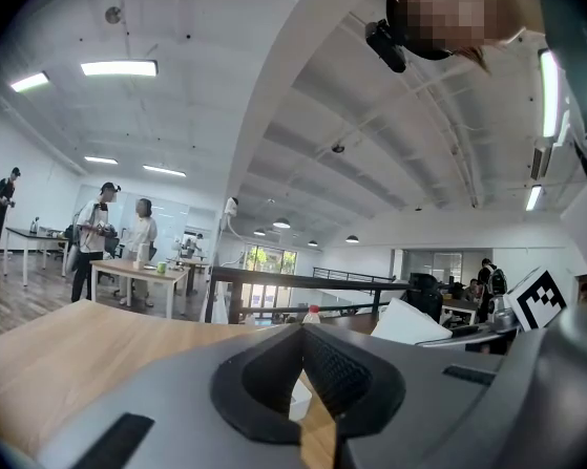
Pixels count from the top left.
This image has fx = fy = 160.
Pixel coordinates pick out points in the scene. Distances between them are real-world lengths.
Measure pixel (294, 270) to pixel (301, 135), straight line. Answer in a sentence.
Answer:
The distance is about 4.15 meters.
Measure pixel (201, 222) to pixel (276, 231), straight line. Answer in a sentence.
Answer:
The distance is about 2.69 meters.
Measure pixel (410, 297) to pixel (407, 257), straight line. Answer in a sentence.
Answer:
The distance is about 5.45 meters.
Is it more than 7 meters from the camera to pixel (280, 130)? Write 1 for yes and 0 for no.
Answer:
0
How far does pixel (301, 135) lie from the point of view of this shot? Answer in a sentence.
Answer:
Its depth is about 3.07 meters.
